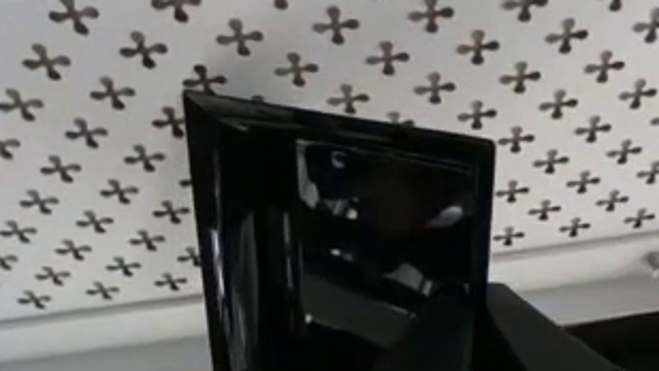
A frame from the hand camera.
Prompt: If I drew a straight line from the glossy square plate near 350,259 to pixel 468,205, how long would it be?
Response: about 0.028 m

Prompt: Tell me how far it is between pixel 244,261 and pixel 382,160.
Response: about 0.037 m

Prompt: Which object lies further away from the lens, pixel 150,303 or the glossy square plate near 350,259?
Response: pixel 150,303

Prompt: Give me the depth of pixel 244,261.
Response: about 0.133 m

